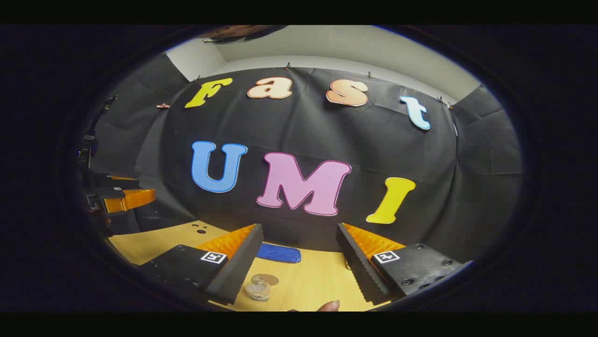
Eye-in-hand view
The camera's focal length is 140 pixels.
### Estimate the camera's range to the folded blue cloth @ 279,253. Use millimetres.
625 millimetres

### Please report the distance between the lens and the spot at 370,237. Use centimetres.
10.5 centimetres

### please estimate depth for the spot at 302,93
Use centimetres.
53.1 centimetres

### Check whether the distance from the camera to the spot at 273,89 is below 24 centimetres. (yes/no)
no

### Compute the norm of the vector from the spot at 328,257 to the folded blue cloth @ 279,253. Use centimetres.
29.5 centimetres

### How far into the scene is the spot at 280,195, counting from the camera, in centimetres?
59.6 centimetres

